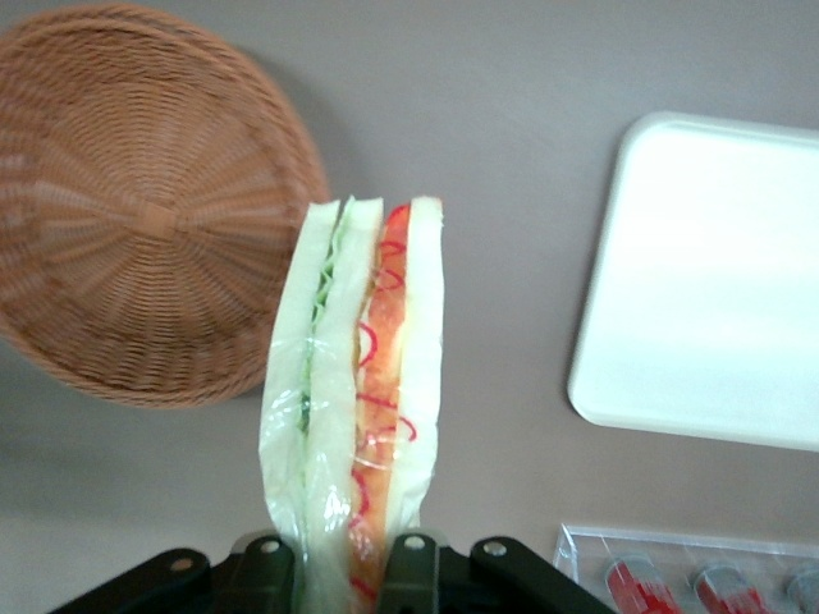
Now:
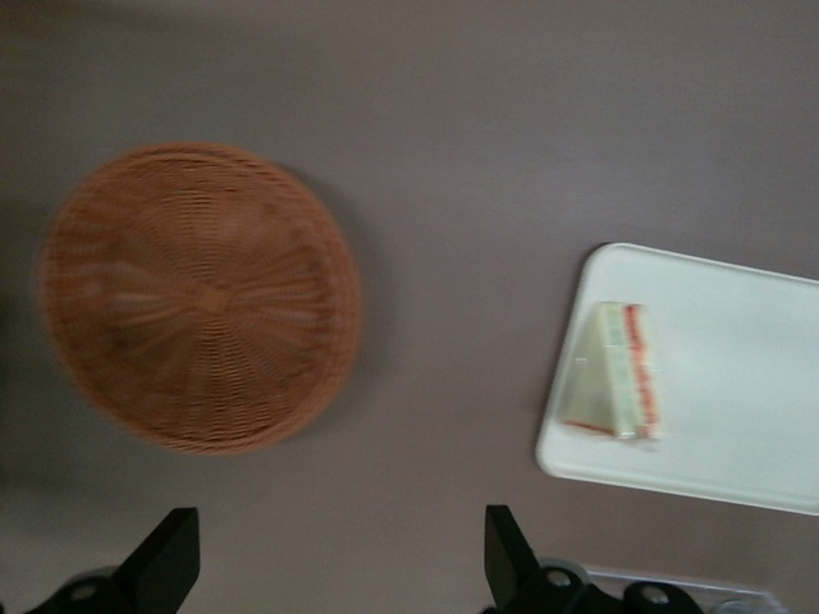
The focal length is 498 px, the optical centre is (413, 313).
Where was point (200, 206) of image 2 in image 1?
[132, 103]
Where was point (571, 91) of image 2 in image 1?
out of view
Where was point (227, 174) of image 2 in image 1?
[155, 52]
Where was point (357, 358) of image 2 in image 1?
hidden
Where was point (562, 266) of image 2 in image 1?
[591, 156]
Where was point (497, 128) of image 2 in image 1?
out of view
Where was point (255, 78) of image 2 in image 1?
out of view
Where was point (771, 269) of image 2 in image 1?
out of view
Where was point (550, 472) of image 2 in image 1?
[586, 418]
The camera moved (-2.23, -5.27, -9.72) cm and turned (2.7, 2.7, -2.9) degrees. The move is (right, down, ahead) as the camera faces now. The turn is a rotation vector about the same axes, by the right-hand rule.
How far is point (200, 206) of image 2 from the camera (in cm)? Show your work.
Match in image 1: (132, 103)
Lens distortion: small
Without the rotation = (132, 103) rotated by (-2.7, -2.7, 2.9) degrees = (117, 110)
Shift in y = 110 − 206 = -96 px
Pixels from centre = 110 − 313 = -203 px
Depth = (focal length × move down − pixels from centre × move ahead) / shift = (498 × (-5.27) − (-203) × (-9.72)) / (-96) = (-2624.46 − 1973.16) / (-96) = -4597.62 / (-96) = 47.9 cm
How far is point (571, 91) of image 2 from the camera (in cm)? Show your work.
Match in image 1: out of view, so can't triangulate
Estimated depth ≈ 47.8 cm
